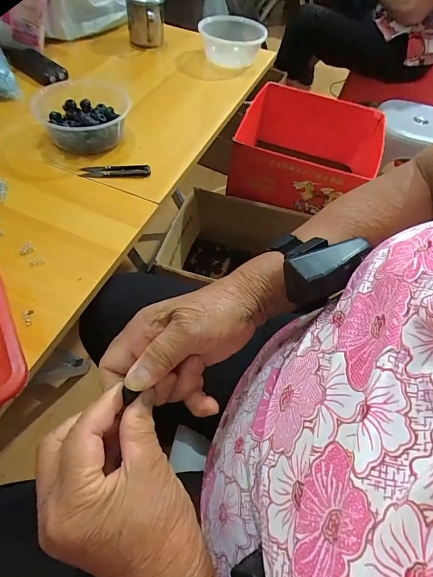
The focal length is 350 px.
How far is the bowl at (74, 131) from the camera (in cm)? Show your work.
Opposite edges: (30, 108), (131, 108)
Real size: about 15.6 cm
Size in pixels = 131 - 30 = 101 px
Depth = focal length * real size / size in pixels = 350 * 15.6 / 101 = 54.1 cm
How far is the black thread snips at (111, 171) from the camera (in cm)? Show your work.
Opposite edges: (81, 172), (150, 171)
Real size: about 10.3 cm
Size in pixels = sqrt((150 - 81)^2 + (172 - 171)^2) = 69 px
Depth = focal length * real size / size in pixels = 350 * 10.3 / 69 = 52.2 cm
